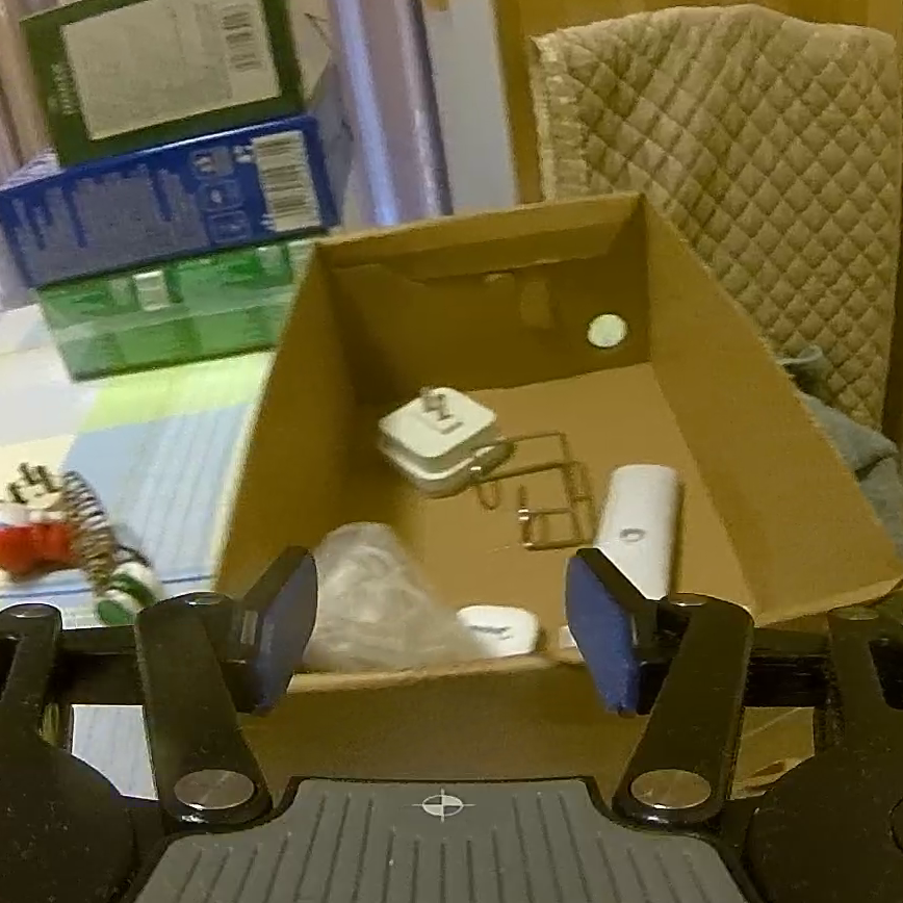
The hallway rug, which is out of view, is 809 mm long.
Query: I'm wondering whether the white charger at pixel (439, 438) is less wide than 16 cm.
Result: Yes
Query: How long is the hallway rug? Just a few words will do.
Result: 809 mm long
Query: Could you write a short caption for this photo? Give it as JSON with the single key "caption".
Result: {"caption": "A gripper reaches towards an open cardboard box holding a few white gadgets, bent metal wire and clear plastic"}
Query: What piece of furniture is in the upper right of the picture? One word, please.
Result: Chair
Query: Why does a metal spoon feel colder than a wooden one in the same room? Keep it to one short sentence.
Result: Metal conducts heat away from your hand faster than wood does.
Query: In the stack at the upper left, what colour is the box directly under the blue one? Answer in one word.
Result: Green
